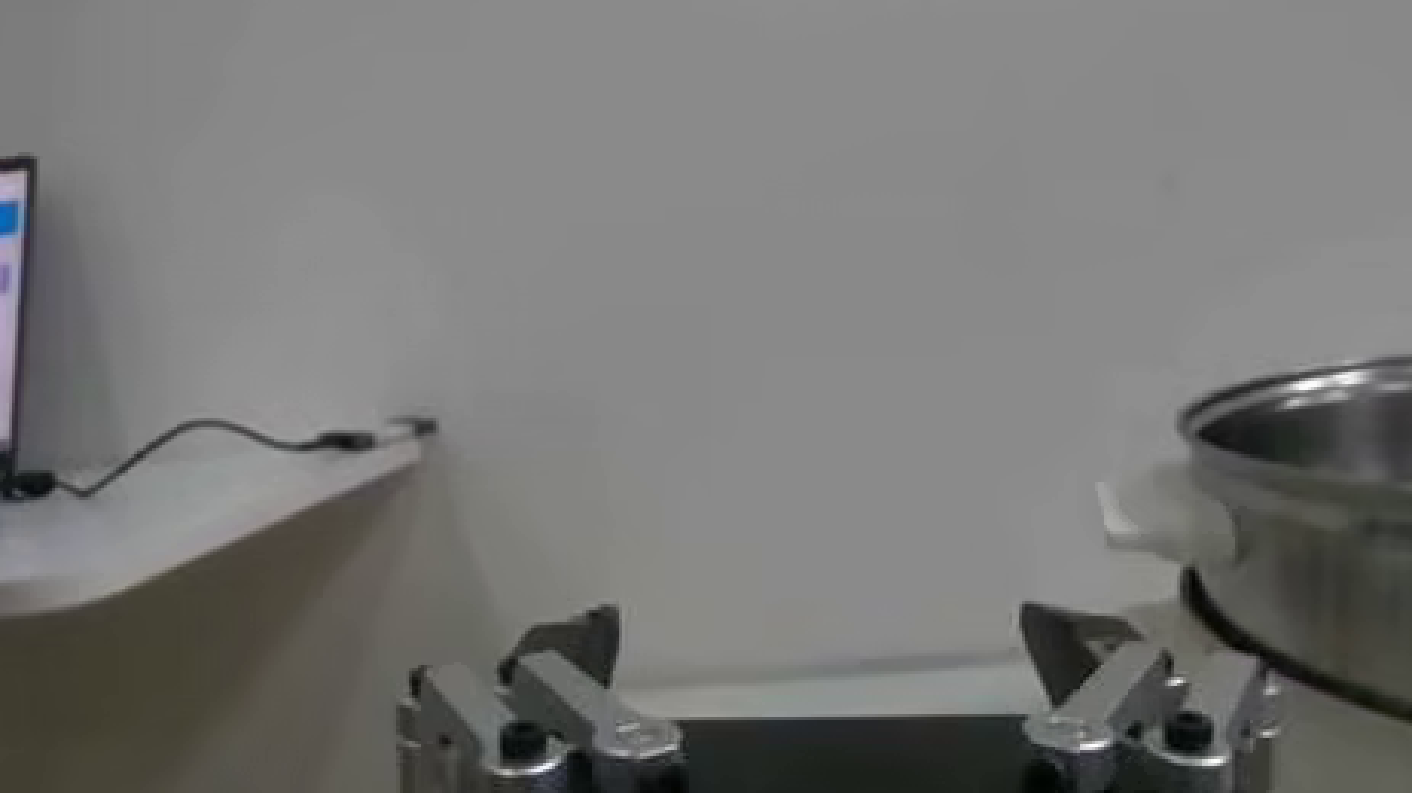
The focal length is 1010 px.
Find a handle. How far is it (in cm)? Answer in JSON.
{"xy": [1166, 520], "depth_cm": 37.5}
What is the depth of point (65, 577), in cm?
43.9
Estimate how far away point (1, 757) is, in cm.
82.1
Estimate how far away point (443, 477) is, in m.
0.758
